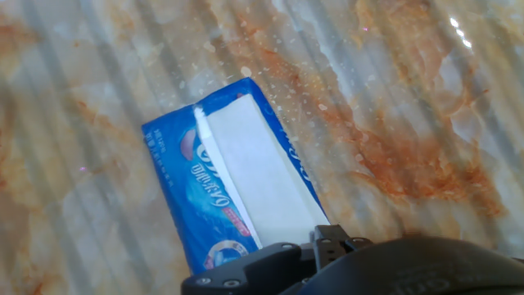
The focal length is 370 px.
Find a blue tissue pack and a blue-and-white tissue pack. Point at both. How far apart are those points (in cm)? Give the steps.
Blue tissue pack: pixel (217, 238), depth ≈ 24.7 cm
Blue-and-white tissue pack: pixel (244, 204), depth ≈ 24.8 cm
Gap in the image plane ≈ 2.8 cm
Depth gap = 24.8 - 24.7 = 0.1 cm
Total distance = sqrt(gap in the image plane^2 + depth gap^2) = sqrt(2.8^2 + 0.1^2) = 2.8 cm
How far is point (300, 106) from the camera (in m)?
0.32
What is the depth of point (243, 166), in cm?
25.0
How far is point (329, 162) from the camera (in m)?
0.31
